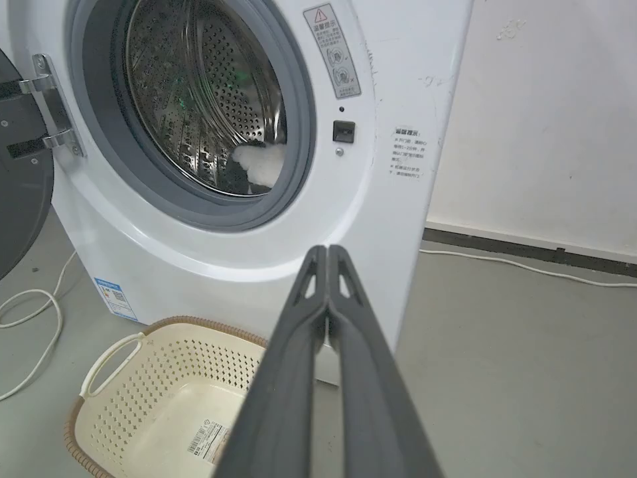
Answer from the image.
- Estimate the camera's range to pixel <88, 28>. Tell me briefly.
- Close to 36.7 cm.
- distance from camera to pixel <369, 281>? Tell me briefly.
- I'd say 41.2 cm.
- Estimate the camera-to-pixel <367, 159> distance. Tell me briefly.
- 33.9 cm, roughly.
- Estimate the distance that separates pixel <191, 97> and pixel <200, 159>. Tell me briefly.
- I get 13.5 cm.
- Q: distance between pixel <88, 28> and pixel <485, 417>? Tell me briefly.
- Roughly 82.2 cm in a straight line.
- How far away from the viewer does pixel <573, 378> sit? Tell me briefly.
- About 61.7 cm.
